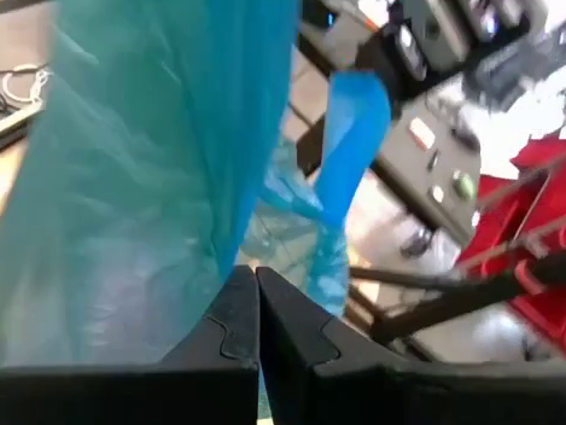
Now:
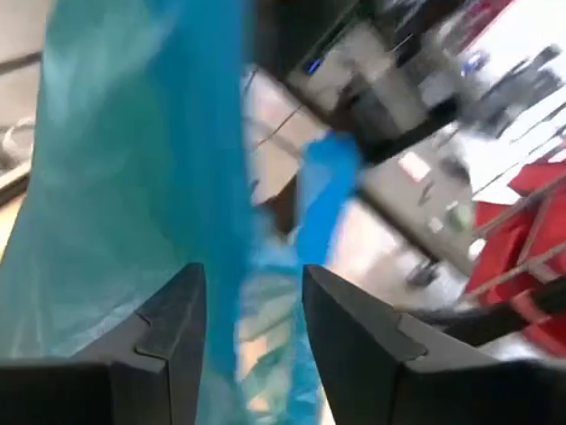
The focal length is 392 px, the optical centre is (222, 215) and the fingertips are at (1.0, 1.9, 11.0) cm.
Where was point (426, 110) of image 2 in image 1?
[472, 47]
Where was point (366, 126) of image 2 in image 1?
[394, 67]
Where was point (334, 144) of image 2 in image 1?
[363, 78]
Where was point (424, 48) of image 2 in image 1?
out of view
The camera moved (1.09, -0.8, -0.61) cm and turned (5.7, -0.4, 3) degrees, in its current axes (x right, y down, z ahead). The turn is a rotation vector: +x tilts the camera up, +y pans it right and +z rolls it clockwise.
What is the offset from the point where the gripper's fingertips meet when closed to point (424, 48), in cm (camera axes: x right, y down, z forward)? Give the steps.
Same point in image 1: out of view, so can't triangulate
Depth ≈ 14.9 cm
Right of the camera = (x − centre x) × depth ÷ focal length = (424 − 222) × 14.9 ÷ 392 = 7.7 cm
Down from the camera = (y − centre y) × depth ÷ focal length = (48 − 215) × 14.9 ÷ 392 = -6.3 cm
Offset = (right, down, depth) − fingertips = (7.7, -6.3, 14.9) − (1.0, 1.9, 11.0) = (6.7, -8.2, 3.9) cm
If I closed now, would that point be between the fingertips? no
